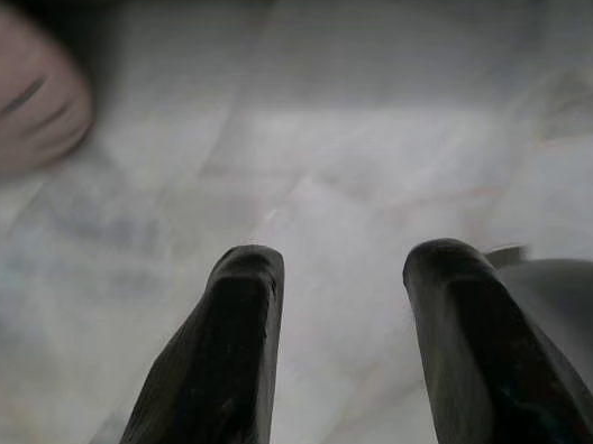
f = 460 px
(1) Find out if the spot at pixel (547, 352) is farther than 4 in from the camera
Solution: No
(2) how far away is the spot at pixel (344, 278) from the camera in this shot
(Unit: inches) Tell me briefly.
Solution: About 24.5 in.
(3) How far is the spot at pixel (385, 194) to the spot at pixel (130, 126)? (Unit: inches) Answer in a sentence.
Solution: They're about 17.8 in apart.
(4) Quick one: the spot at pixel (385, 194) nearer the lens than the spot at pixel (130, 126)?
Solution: Yes
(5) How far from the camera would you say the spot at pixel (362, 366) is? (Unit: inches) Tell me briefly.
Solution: Roughly 24.2 in.
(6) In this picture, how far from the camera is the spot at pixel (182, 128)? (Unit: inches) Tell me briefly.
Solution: Roughly 29.9 in.
